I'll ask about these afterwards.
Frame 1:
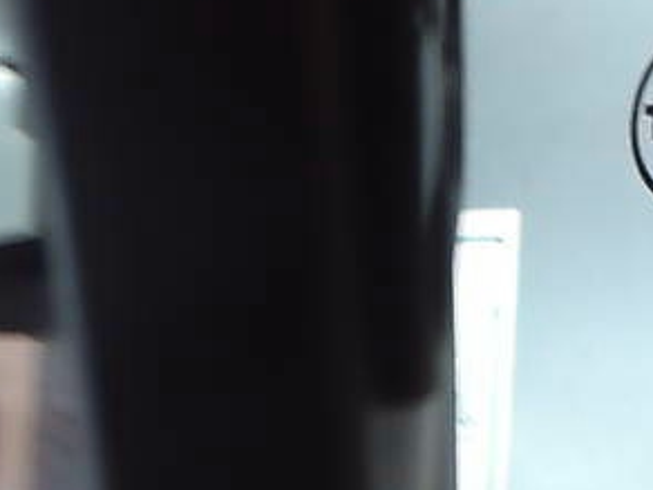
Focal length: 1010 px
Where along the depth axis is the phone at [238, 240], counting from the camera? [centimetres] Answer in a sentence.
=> The phone at [238, 240] sits 5.9 centimeters from the camera.
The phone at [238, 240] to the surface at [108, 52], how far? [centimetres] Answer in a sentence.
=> The 3D distance between the phone at [238, 240] and the surface at [108, 52] comes to 1.2 centimeters.
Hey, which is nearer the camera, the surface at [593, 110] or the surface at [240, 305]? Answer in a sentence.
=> Measured from the camera, the closer of the surface at [593, 110] and the surface at [240, 305] is the surface at [240, 305].
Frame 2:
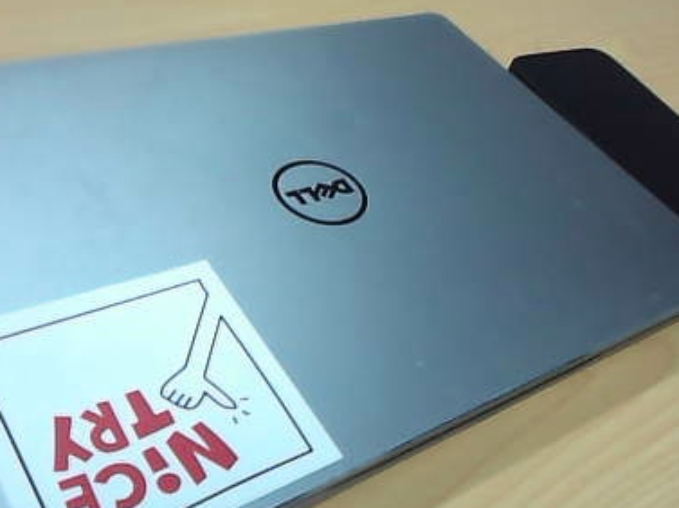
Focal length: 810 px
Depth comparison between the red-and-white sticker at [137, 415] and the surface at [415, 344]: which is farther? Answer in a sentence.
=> Comparing the surface at [415, 344] and the red-and-white sticker at [137, 415], the more distant object is the surface at [415, 344].
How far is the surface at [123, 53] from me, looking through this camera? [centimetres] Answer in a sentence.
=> From the viewpoint of this photo, the surface at [123, 53] is 37.3 centimeters away.
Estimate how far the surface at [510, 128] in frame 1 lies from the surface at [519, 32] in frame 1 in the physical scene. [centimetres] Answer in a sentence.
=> The distance from the surface at [519, 32] in frame 1 to the surface at [510, 128] in frame 1 is 2.7 centimeters.
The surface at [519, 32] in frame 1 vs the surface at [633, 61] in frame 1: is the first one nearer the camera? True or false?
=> false
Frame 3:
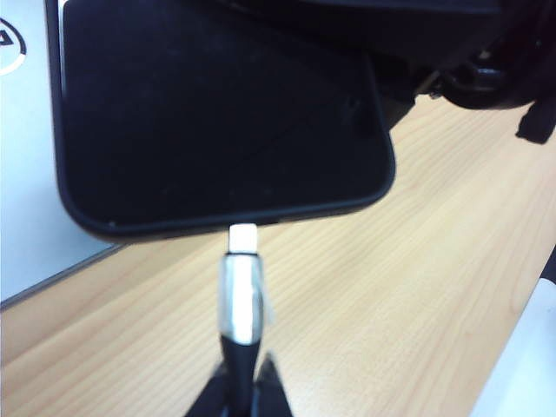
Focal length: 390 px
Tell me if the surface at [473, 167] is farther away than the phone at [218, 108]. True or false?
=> true
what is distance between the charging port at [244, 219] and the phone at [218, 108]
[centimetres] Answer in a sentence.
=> The real-world distance between the charging port at [244, 219] and the phone at [218, 108] is approximately 2.7 centimeters.
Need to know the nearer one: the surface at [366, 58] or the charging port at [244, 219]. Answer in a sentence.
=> Between the surface at [366, 58] and the charging port at [244, 219], the lens is nearest to the charging port at [244, 219].
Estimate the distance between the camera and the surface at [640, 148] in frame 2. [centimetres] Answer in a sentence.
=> In camera coordinates, the surface at [640, 148] in frame 2 has a depth of 44.4 centimeters.
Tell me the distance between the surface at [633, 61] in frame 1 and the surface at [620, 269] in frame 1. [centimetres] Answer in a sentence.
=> The distance of the surface at [633, 61] in frame 1 from the surface at [620, 269] in frame 1 is about 4.9 centimeters.
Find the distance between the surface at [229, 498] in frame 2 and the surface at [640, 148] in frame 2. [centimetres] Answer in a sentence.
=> The distance of the surface at [229, 498] in frame 2 from the surface at [640, 148] in frame 2 is about 31.6 centimeters.
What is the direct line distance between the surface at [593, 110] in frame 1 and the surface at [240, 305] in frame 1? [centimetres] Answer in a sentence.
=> As the crow flies, the surface at [593, 110] in frame 1 to the surface at [240, 305] in frame 1 is 19.9 centimeters.
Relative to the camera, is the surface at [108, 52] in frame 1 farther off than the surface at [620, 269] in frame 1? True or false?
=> false
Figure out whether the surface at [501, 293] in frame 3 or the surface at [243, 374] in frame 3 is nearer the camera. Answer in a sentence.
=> Between the surface at [243, 374] in frame 3 and the surface at [501, 293] in frame 3, the one closer to the camera is the surface at [243, 374] in frame 3.
